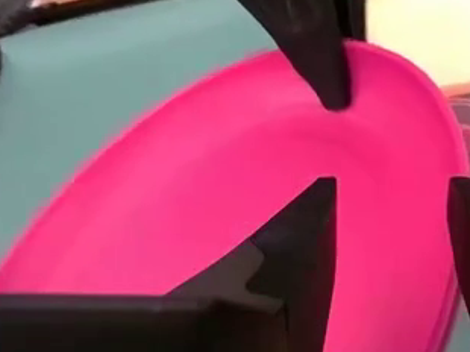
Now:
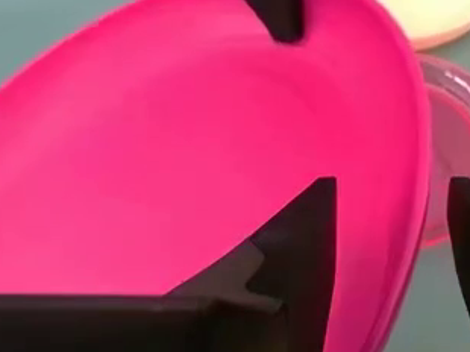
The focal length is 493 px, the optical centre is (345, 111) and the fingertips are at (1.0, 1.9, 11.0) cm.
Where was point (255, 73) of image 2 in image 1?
[308, 136]
